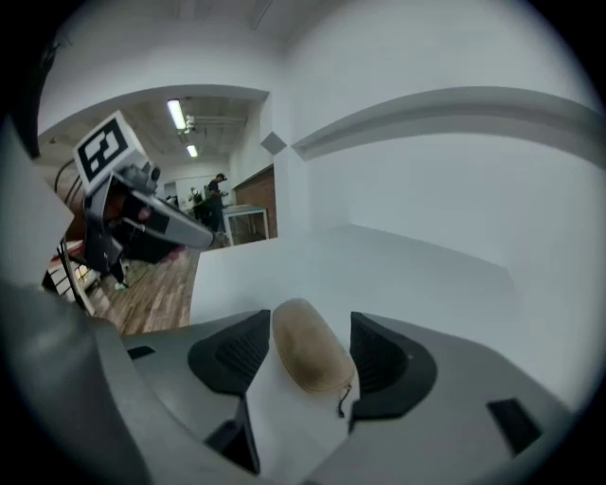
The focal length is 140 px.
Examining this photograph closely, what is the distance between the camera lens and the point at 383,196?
2.735 ft

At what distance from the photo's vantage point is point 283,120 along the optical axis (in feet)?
3.91

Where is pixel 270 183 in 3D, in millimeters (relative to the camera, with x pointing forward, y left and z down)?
(2398, 637, -1067)

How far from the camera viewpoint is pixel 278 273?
449 millimetres

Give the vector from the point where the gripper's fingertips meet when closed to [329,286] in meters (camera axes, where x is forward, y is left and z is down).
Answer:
(0.278, -0.071, 0.068)

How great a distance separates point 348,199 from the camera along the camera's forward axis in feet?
3.52

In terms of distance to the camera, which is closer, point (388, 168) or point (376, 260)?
point (376, 260)

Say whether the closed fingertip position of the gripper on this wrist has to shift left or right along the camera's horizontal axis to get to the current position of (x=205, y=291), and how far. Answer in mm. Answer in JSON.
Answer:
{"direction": "left", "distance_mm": 277}

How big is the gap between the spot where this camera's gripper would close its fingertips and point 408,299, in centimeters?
35.0

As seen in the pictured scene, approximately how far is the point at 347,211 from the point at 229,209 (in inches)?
104.63

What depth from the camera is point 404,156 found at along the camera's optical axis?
0.65 m

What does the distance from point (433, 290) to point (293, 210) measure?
1.41 meters

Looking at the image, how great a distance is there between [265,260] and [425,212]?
846 millimetres

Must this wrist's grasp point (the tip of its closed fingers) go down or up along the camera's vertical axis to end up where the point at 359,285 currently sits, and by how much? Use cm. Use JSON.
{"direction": "down", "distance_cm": 6.7}

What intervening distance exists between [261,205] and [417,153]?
2877mm

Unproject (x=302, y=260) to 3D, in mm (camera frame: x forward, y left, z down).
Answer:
(533, 13, 64)

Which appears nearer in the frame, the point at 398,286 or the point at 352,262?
the point at 398,286

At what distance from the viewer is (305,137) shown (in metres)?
1.10

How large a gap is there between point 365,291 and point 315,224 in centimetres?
119.5

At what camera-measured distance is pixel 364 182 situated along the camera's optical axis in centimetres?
91.9

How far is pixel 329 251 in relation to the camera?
603 mm

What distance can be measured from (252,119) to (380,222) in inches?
125.64

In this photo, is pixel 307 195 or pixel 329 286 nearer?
pixel 329 286

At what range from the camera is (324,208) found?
1340 mm

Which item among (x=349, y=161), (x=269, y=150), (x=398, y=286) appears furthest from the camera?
(x=269, y=150)

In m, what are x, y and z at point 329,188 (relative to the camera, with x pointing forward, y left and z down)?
(1.210, -0.212, -0.488)

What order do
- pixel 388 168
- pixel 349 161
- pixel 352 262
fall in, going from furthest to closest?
pixel 349 161, pixel 388 168, pixel 352 262
